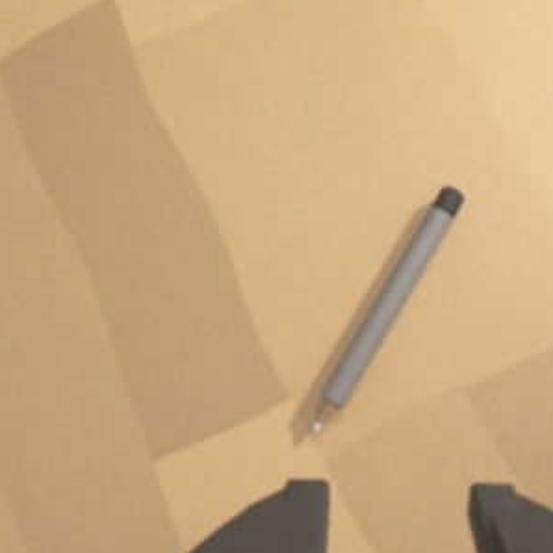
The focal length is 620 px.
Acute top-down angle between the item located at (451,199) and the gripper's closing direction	61°
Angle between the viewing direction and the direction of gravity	21°
